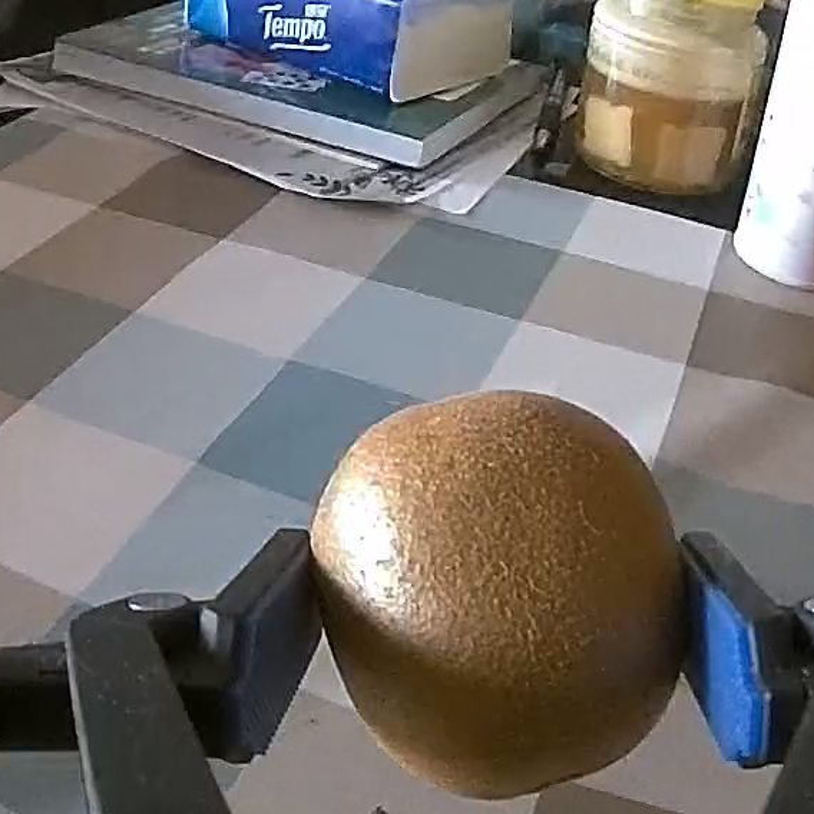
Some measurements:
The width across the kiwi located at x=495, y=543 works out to 5 cm.
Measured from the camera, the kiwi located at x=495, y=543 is 13 cm away.
